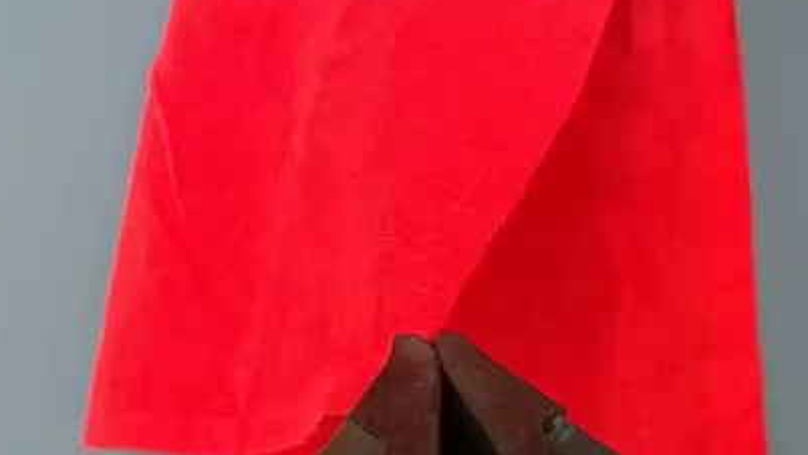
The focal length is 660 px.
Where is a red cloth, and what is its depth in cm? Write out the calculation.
Position in the image: (440, 156)
Edge pixels: (129, 194), (748, 194)
Size in the image = 748 - 129 = 619 px
Physical size ≈ 25.2 cm
Distance from the camera = focal length · physical size / size in the image = 660 · 25.2 / 619 = 26.9 cm
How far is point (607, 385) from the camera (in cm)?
23.3
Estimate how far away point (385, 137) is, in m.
0.271
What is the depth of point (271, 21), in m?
0.300
